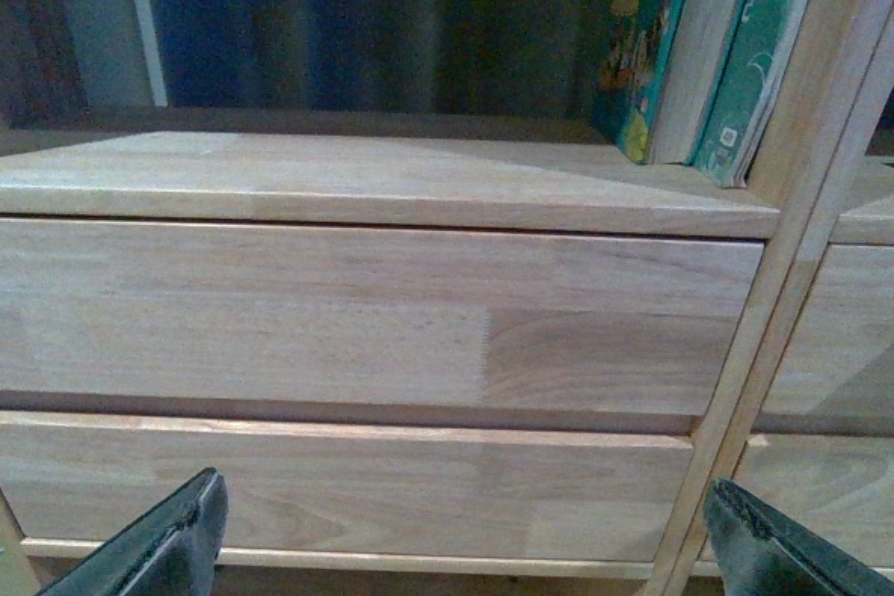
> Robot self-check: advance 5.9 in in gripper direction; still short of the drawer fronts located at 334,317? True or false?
True
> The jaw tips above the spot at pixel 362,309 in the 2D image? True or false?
False.
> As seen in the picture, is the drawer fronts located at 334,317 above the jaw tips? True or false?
True.
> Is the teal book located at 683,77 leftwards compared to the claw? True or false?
False
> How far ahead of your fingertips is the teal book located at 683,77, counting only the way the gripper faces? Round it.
15 in or so.
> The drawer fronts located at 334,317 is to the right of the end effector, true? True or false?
False
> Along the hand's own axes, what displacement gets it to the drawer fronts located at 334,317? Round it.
Shift 2 in left, 4 in down and 12 in forward.
